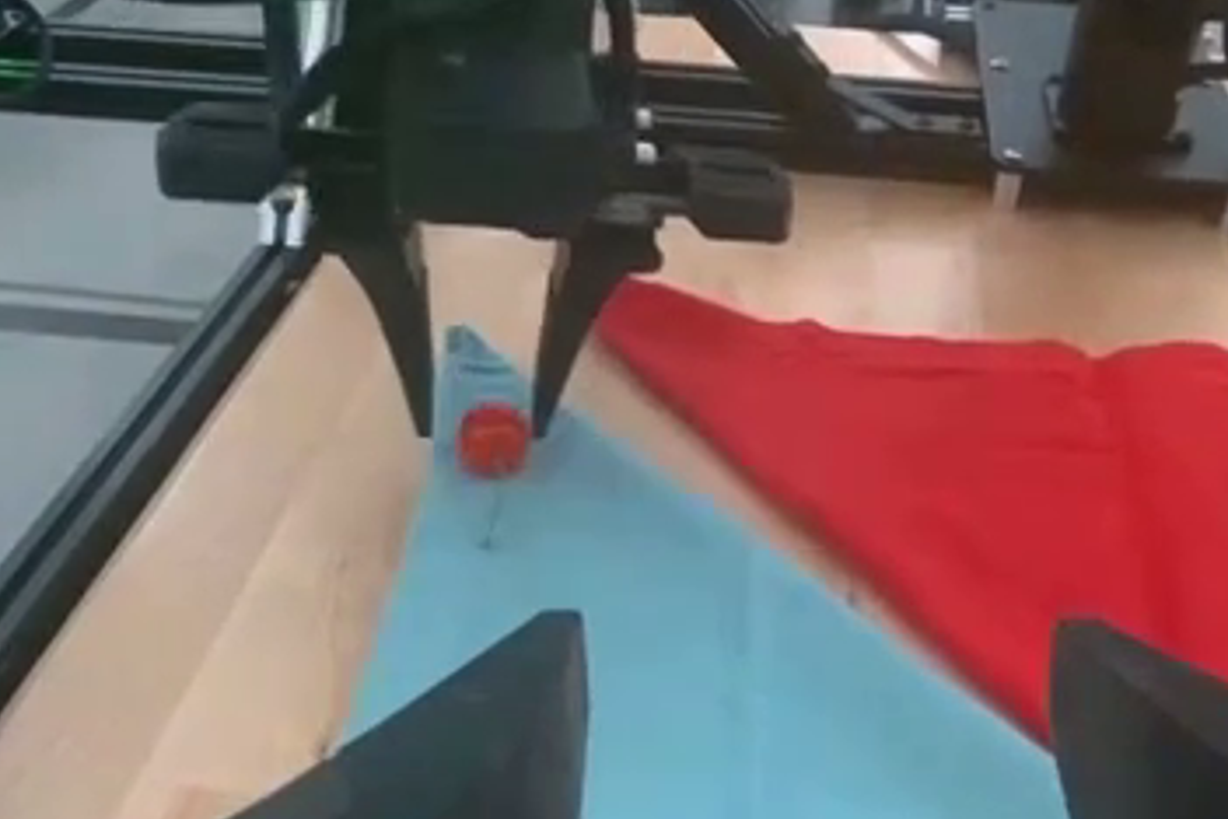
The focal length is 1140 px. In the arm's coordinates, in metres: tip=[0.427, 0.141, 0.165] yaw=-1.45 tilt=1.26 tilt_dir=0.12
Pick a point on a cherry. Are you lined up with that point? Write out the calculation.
Cherry: pixel (495, 432)
Going straight down, the gripper lands: below the picture
Offset right in the picture ≈ -0.082 m
Offset up in the picture ≈ 0.233 m
Picture right, in the arm's axes = (cos(yaw), sin(yaw)) = (cos(-1.45), sin(-1.45)) = (0.121, -0.993)
Picture up, in the arm's axes = (-sin(yaw), cos(yaw)) = (0.993, 0.121)
Move = offset right × picture right + offset up × picture up = -0.082 × (0.121, -0.993) + 0.233 × (0.993, 0.121) = (0.221, 0.110) m
Goal = tip + move = (0.427, 0.141) + (0.221, 0.110) = (0.648, 0.251) m
Length of the move = √(0.221² + 0.110²) = 0.247 m
Lined up (within 0.02 m)? 0.247 ≥ 0.02, so no
